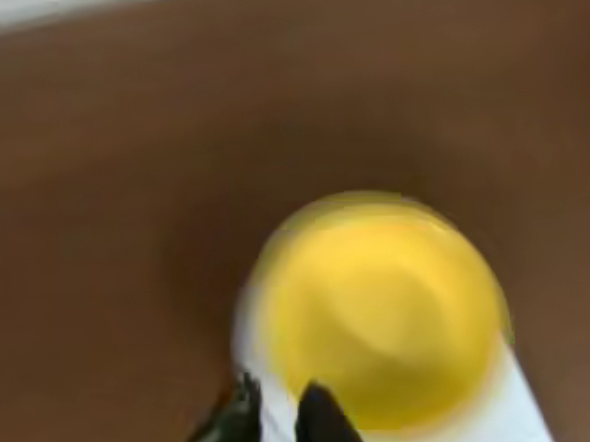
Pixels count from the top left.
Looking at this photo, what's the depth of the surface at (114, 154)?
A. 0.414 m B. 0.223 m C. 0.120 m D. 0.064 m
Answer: A
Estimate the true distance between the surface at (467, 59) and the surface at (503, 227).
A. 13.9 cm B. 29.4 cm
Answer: A
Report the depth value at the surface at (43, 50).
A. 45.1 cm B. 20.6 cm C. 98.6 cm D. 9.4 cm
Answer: A
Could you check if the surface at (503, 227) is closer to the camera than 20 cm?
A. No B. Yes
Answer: A
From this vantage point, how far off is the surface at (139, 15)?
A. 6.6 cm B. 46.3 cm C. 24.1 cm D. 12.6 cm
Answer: B
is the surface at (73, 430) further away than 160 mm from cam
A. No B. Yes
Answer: B
